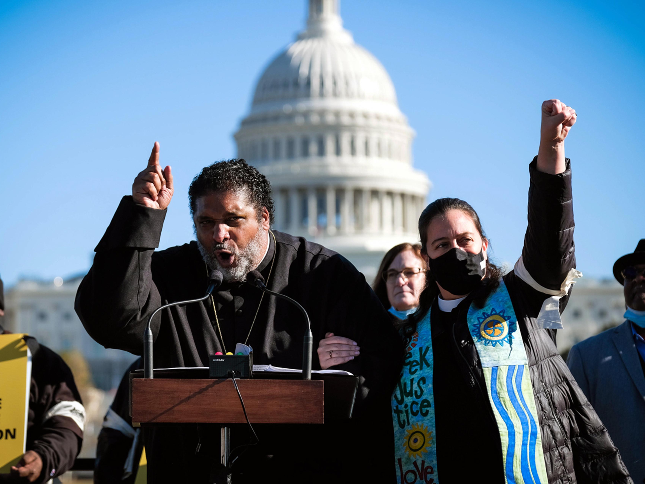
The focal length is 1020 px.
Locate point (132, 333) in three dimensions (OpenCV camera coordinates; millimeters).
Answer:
(-907, 435, 4878)

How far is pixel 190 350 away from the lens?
16.3 ft

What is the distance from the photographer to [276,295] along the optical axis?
4654 millimetres

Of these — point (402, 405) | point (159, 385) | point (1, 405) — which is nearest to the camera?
point (159, 385)

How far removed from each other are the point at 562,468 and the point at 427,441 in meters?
0.64

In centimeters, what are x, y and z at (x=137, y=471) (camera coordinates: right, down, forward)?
(-121, 150, 666)

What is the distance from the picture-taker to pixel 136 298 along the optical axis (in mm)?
4812

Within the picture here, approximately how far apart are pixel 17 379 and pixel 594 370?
376 cm

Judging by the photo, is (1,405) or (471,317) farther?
(1,405)

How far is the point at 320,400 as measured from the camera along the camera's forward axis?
421cm

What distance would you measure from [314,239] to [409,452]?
72067 millimetres

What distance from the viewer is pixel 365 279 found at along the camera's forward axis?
5.40 meters

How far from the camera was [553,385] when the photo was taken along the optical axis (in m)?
4.72

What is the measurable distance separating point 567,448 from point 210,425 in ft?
5.33

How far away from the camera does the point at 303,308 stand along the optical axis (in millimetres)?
4364

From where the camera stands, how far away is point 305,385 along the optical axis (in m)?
4.22

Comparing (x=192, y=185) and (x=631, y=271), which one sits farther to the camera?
(x=631, y=271)

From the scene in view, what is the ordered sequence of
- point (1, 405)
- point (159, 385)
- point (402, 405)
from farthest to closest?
point (1, 405) → point (402, 405) → point (159, 385)

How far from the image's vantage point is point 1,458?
242 inches

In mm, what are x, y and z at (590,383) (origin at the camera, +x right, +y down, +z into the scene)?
(1805, 956, 6853)

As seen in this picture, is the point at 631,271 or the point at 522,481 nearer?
the point at 522,481

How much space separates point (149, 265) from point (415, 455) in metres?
1.56

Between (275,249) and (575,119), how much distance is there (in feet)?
5.56
